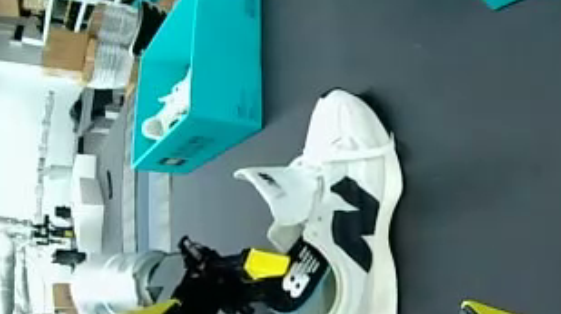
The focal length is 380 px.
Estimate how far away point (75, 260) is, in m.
3.299
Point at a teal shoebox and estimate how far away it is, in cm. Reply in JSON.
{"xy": [207, 40], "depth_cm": 60.3}
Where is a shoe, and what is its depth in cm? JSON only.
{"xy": [331, 202], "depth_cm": 38.8}
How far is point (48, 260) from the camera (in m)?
3.363
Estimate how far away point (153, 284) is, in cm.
40.8
